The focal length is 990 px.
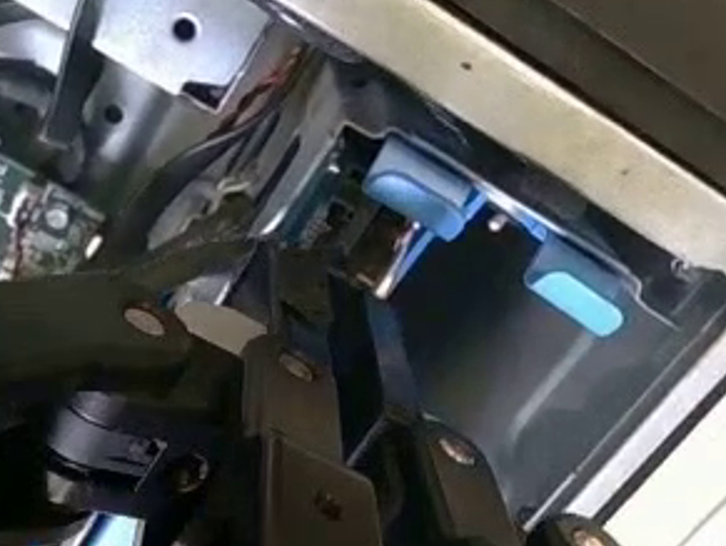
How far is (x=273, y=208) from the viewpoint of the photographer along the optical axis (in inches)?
6.63

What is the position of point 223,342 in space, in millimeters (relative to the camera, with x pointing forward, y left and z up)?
(121, 17, -9)

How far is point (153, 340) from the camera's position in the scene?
0.348ft

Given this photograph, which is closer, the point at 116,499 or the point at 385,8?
the point at 116,499

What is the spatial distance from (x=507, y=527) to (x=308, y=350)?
0.116ft

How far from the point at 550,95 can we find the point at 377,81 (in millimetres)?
35

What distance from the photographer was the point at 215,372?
0.115 m

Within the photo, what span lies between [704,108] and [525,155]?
2.5 centimetres

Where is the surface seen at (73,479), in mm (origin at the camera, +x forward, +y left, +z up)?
(100, 30, -22)

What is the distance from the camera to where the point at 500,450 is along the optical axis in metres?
0.209

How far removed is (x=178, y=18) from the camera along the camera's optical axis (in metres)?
0.201

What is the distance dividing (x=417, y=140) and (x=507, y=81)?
22mm

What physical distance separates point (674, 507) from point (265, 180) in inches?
10.15

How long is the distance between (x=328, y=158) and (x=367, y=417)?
0.045m

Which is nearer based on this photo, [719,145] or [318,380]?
[318,380]

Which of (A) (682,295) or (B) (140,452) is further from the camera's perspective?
(A) (682,295)

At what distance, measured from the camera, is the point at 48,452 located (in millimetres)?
99

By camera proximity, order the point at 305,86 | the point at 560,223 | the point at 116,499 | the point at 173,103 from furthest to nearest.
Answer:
the point at 173,103, the point at 305,86, the point at 560,223, the point at 116,499

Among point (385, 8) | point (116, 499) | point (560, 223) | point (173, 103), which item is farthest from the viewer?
point (173, 103)

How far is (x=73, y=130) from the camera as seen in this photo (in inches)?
8.49

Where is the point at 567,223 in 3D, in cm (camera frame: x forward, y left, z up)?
(16.3, -3.2, 0.8)

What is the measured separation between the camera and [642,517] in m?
0.377

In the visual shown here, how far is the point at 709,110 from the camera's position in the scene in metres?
0.141
